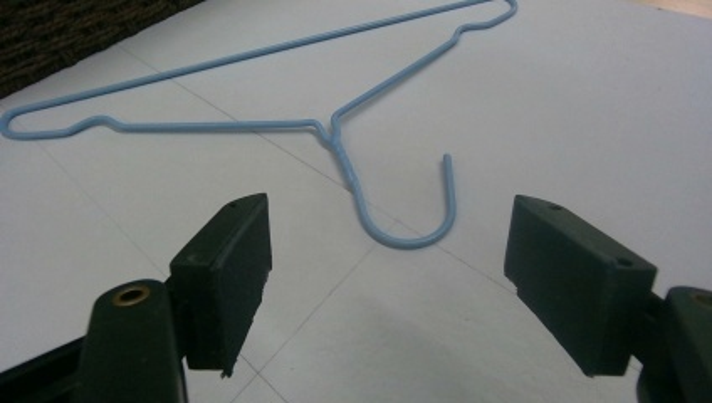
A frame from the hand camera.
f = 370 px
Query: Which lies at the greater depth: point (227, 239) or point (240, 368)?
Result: Point (240, 368).
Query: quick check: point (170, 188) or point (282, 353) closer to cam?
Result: Point (282, 353).
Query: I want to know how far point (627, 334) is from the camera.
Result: 7.0 centimetres.
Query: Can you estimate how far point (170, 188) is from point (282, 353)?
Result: 11.5 centimetres.
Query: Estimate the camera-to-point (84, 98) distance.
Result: 25.6 centimetres.
